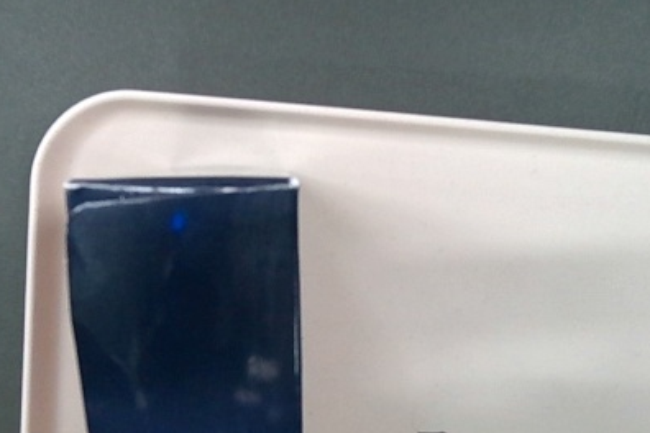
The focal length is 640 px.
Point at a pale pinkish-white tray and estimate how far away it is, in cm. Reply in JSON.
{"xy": [530, 289], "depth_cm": 24.2}
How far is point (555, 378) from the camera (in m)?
0.246
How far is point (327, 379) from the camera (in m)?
0.243
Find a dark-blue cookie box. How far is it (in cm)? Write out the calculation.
Pixel: (186, 355)
Edge pixels: (84, 400), (300, 395)
Apparent size = sqrt((300 - 84)^2 + (400 - 395)^2) = 216 px
Physical size: about 4.5 cm
Depth = focal length * physical size / apparent size = 640 * 4.5 / 216 = 13.3 cm
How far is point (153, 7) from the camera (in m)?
0.231
